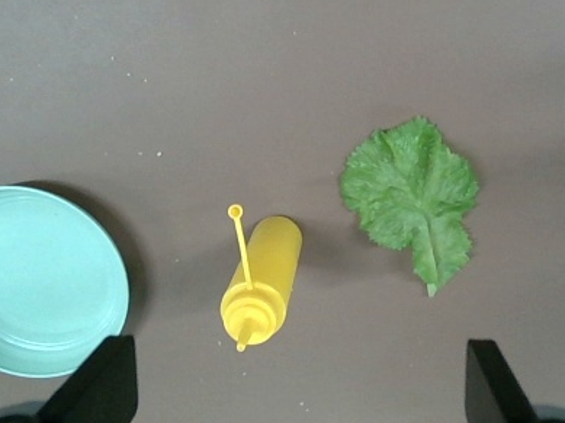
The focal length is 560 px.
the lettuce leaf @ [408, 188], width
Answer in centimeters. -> About 14.3 centimeters, judging by the image.
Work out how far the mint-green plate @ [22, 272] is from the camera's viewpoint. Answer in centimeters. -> It's 54.8 centimeters away.
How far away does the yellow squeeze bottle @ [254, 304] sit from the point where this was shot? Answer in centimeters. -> Its depth is about 39.1 centimeters.
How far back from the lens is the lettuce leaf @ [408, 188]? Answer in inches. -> Roughly 20.2 inches from the viewpoint.
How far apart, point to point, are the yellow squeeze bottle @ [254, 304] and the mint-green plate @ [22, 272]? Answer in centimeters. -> Around 29.9 centimeters.
